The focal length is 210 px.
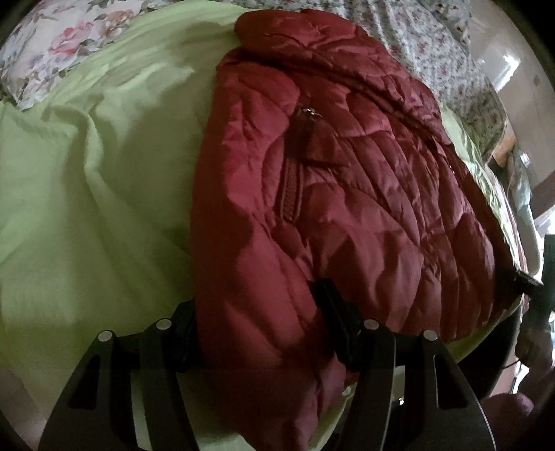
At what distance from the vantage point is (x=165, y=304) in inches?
4.16

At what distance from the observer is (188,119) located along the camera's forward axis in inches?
6.65

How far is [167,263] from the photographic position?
0.381ft

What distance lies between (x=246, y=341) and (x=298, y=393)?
0.032 meters

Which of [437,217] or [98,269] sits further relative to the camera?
[437,217]

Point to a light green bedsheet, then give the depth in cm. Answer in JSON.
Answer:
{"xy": [103, 194], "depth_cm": 11.7}

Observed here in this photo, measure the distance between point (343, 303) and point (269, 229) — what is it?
0.054 meters

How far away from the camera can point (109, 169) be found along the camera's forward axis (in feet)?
0.422

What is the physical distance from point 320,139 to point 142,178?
5.47 inches

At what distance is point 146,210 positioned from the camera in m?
0.128

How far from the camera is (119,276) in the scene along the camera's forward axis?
103 millimetres

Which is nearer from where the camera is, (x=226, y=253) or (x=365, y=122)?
(x=226, y=253)

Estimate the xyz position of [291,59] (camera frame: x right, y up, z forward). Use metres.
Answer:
(0.029, 0.208, 0.205)

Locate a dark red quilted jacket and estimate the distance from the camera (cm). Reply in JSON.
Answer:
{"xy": [347, 194], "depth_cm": 15.2}

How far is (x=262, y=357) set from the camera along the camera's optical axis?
7.1 cm

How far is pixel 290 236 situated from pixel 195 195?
56mm

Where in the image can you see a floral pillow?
(58, 45)

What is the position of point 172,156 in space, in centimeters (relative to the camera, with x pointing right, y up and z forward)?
(-7.4, 5.6, 15.0)

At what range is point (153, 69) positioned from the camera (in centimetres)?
18.8

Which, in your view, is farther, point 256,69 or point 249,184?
point 256,69
